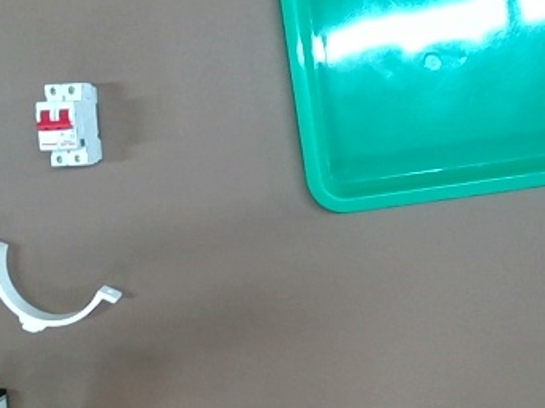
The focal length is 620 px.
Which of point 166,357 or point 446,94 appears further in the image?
point 166,357

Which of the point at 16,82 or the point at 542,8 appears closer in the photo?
the point at 542,8

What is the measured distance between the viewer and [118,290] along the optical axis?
0.646 metres

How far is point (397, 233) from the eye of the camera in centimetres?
62.2

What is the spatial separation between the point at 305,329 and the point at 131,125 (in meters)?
0.275

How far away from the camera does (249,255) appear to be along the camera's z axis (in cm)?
63.5

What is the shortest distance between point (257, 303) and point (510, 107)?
1.052ft

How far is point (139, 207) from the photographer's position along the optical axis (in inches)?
25.04

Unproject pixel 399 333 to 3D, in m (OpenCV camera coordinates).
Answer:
(0.131, 0.134, 0.638)

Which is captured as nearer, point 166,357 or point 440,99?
point 440,99

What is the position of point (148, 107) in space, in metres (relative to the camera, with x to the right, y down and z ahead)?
(-0.124, -0.097, 0.620)

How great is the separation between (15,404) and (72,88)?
1.162ft

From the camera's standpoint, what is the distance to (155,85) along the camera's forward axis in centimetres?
61.6

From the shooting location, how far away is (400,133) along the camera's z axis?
0.608 metres

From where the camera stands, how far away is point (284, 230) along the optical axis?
24.78 inches

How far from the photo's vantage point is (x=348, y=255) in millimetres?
629

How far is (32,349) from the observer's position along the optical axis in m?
0.667

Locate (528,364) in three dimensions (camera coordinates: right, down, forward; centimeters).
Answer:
(26.5, 16.6, 63.4)

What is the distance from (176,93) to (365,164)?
202 millimetres

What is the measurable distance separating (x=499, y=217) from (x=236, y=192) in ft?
0.870

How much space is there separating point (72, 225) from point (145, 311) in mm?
118
